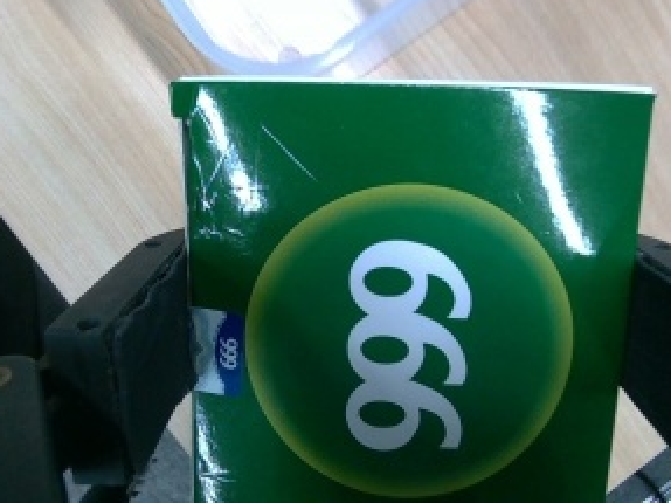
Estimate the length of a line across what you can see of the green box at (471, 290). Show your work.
Actual size ≈ 7.1 cm
Opposite edges: (192, 290), (627, 290)
Apparent size = 627 − 192 = 435 px
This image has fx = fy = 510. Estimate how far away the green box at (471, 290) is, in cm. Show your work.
Distance = focal length × actual size ÷ apparent size = 510 × 7.1 ÷ 435 = 8.3 cm
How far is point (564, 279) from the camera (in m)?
0.082
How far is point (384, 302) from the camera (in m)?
0.083
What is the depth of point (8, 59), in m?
0.250
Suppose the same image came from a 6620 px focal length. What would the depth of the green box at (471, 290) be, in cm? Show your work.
Distance = focal length × actual size ÷ apparent size = 6620 × 7.1 ÷ 435 = 108.1 cm
